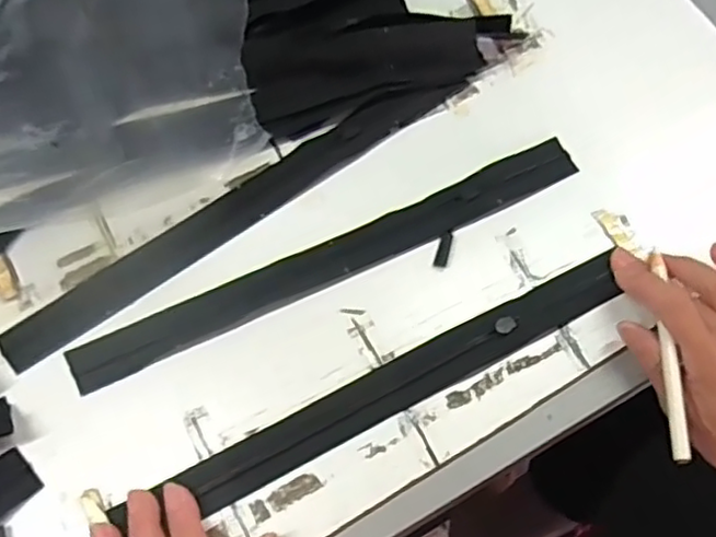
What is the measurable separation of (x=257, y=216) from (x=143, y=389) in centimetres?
13.1

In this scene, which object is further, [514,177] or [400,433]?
[514,177]

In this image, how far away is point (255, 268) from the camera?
465 millimetres

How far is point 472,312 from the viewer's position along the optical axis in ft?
1.469

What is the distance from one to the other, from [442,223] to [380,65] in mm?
128

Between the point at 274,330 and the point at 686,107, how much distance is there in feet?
1.202

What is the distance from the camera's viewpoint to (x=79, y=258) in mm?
478

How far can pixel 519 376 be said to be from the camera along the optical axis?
1.422ft

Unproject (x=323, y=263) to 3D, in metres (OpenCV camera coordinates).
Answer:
(-0.021, -0.003, 0.467)

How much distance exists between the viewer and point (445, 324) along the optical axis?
44.6 centimetres

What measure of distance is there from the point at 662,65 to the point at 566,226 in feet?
0.610

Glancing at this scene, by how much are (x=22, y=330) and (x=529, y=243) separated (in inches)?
12.87

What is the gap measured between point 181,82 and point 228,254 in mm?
108

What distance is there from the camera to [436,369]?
0.440 m

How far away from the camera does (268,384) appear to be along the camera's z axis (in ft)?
1.442

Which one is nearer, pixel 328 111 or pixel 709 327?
pixel 709 327

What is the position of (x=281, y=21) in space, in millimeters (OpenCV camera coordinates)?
(-53, -175, 520)

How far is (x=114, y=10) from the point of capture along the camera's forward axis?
38.5 cm

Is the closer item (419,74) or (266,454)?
(266,454)

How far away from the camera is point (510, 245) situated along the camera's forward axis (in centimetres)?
46.9

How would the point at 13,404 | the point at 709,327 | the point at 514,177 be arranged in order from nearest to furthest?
the point at 709,327
the point at 13,404
the point at 514,177

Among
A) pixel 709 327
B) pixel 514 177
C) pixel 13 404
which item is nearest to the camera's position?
pixel 709 327

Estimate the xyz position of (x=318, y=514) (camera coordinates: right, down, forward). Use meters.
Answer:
(-0.023, 0.143, 0.409)
